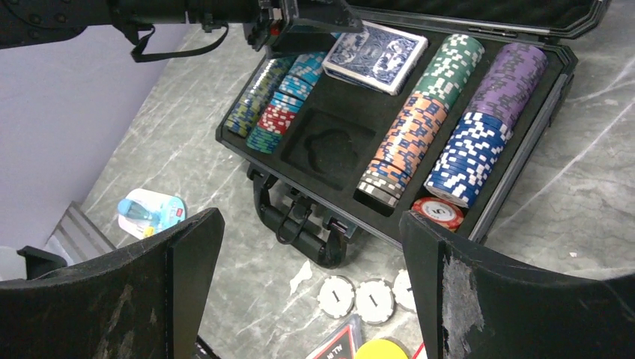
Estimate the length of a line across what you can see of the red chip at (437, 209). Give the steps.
Real span ≈ 3.7 cm
Edge pixels: (419, 199), (461, 222)
Span in pixels = √((461 - 419)² + (222 - 199)²) = 48 px
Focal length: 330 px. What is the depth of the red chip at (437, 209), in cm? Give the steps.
Distance = focal length · real span / span in pixels = 330 · 3.7 / 48 = 25.4 cm
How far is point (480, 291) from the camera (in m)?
0.074
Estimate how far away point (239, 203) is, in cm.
42.9
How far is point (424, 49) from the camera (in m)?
0.315
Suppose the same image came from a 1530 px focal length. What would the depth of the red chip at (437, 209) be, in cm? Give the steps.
Distance = focal length · real span / span in pixels = 1530 · 3.7 / 48 = 117.9 cm
